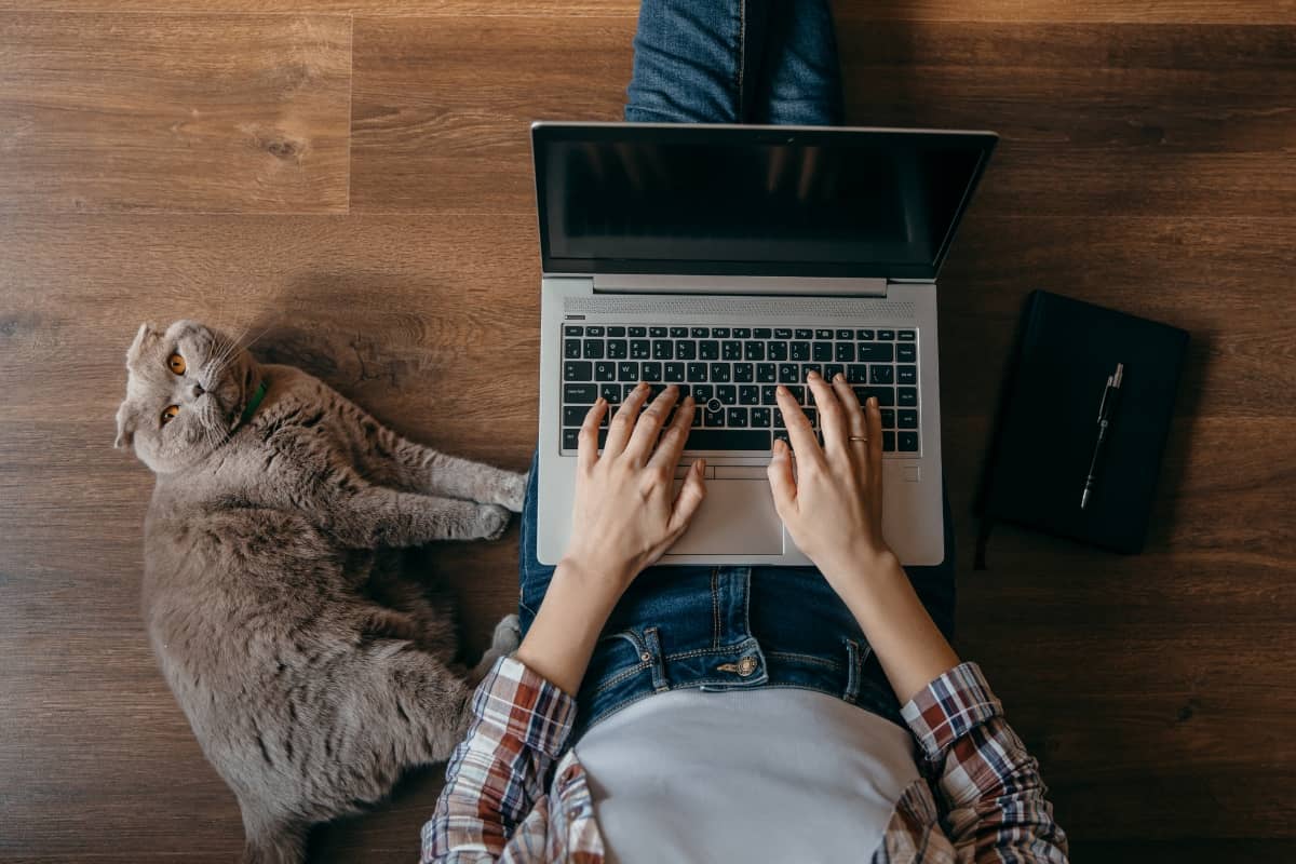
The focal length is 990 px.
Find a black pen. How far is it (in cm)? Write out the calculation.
Position in the image: (1103, 427)
Edges: (1082, 509), (1119, 363)
Size in the image = √((1119 − 1082)² + (509 − 363)²) = 151 px
Real size ≈ 14.1 cm
Distance = focal length × real size ÷ size in the image = 990 × 14.1 ÷ 151 = 92.4 cm
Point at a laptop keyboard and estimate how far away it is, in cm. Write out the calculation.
Position in the image: (740, 376)
Edges: (564, 370), (916, 381)
Size in the image = √((916 − 564)² + (381 − 370)²) = 352 px
Real size ≈ 28.5 cm
Distance = focal length × real size ÷ size in the image = 990 × 28.5 ÷ 352 = 80.2 cm
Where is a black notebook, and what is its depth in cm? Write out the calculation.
Position in the image: (1070, 423)
Edges: (1055, 532), (1109, 310)
Size in the image = √((1109 − 1055)² + (532 − 310)²) = 228 px
Real size ≈ 21.7 cm
Distance = focal length × real size ÷ size in the image = 990 × 21.7 ÷ 228 = 94.2 cm
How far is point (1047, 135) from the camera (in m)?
0.998
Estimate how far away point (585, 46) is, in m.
0.995
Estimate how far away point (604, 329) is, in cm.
79.8
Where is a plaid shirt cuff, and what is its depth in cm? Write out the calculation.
Position in the image: (524, 707)
Edges: (482, 679), (566, 738)
Size in the image = √((566 − 482)² + (738 − 679)²) = 103 px
Real size ≈ 7.4 cm
Distance = focal length × real size ÷ size in the image = 990 × 7.4 ÷ 103 = 71.1 cm
